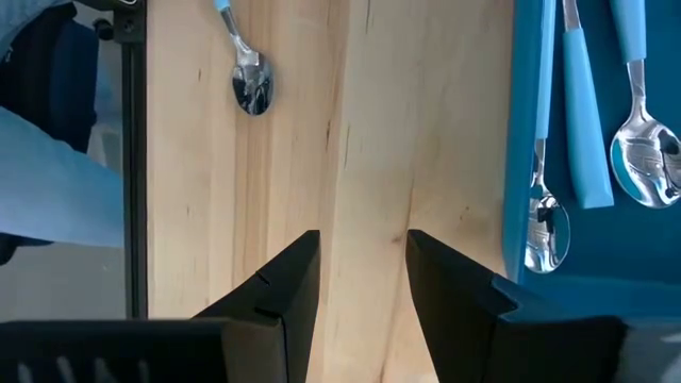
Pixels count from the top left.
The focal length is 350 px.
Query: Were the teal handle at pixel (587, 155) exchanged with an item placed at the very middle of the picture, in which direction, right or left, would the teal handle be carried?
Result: left
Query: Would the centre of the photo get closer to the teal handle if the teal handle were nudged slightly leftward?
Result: yes
